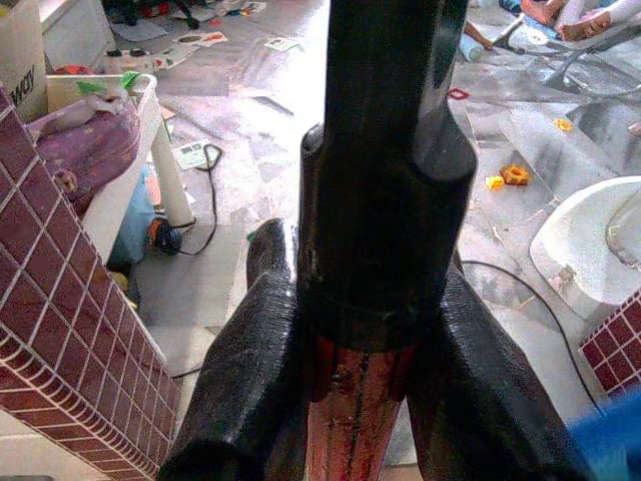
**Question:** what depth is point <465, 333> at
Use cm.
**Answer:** 6.0

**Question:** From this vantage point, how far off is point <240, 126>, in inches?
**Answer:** 55.7

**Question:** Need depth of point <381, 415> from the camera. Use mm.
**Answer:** 82

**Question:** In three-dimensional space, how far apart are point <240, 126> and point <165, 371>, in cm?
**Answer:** 92.7

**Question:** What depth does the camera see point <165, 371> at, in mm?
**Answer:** 733

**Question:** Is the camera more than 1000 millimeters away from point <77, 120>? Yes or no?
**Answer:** no

